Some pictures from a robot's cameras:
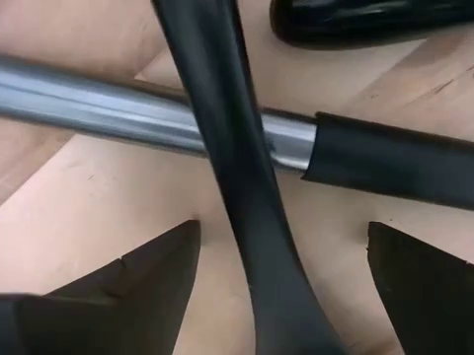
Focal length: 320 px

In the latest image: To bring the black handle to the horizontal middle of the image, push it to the left.
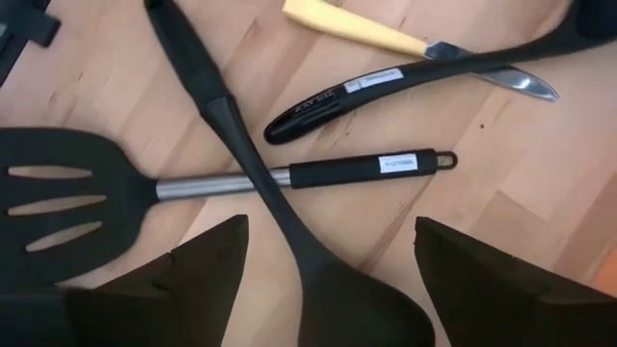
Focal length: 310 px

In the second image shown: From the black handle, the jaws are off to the left as seen in the photo.
